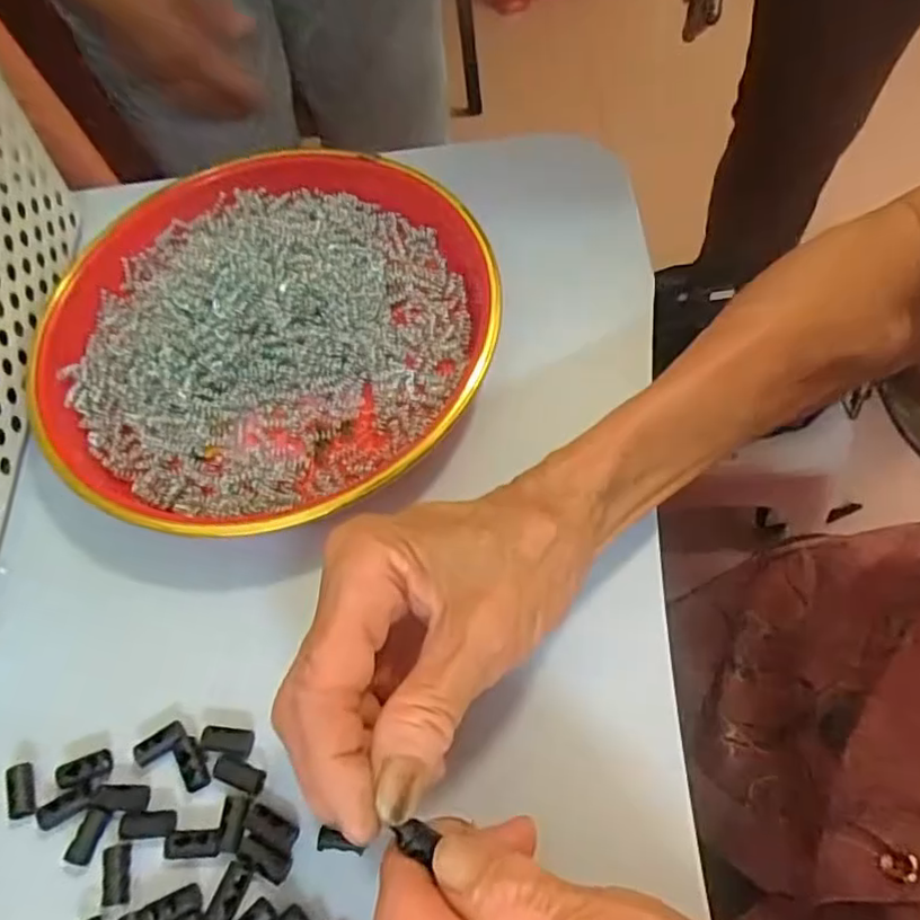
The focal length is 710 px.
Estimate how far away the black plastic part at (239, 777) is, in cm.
25.7
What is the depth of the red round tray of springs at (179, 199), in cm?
34.2
